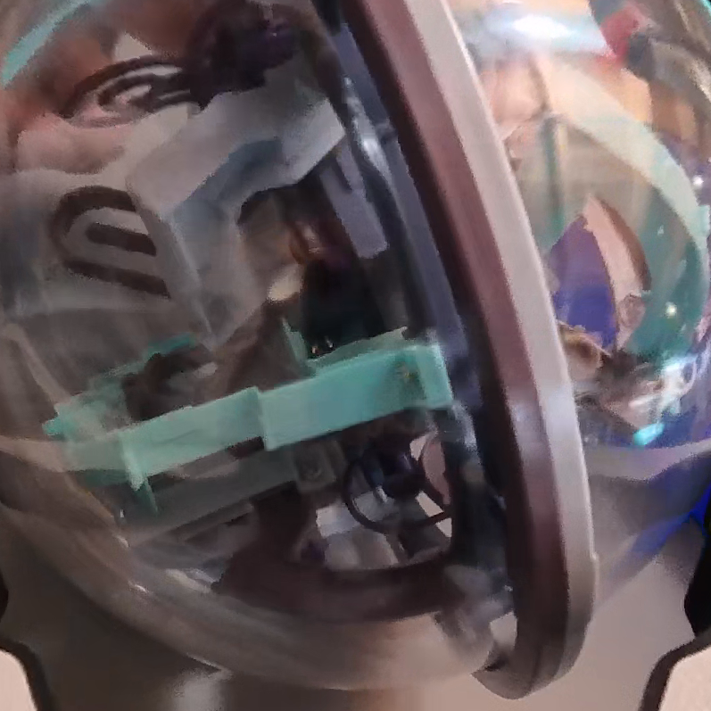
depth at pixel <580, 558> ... 76 millimetres
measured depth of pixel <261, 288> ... 83 millimetres
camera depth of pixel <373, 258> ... 78 millimetres
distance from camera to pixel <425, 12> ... 73 millimetres
